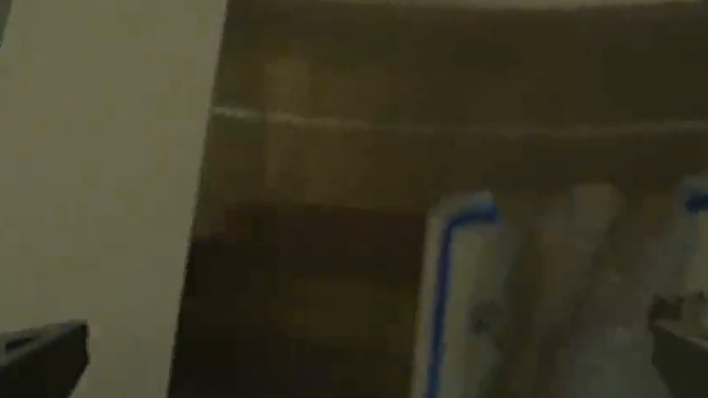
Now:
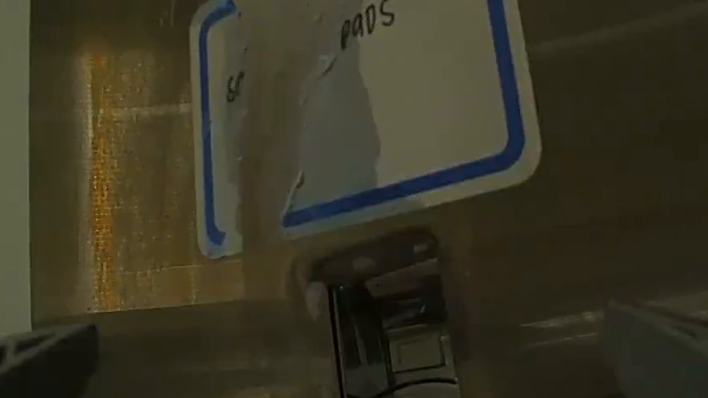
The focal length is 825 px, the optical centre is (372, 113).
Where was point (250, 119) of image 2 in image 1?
[500, 364]
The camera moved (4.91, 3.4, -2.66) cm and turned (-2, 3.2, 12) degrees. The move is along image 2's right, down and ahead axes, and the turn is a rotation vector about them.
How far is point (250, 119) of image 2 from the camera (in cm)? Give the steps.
In image 1: (500, 364)
Lens distortion: small
Corrected for the turn = (500, 364) rotated by (2, -3.2, -12) degrees = (498, 304)
Disparity in x = 498 - 250 = 248 px
Pixels from centre = 498 - 372 = 126 px
Depth = (focal length · move right - pixels from centre · move ahead) / disparity = (825 · 4.91 - 126 · (-2.66)) / 248 = (4050.75 - (-335.16)) / 248 = 4385.91 / 248 = 17.7 cm
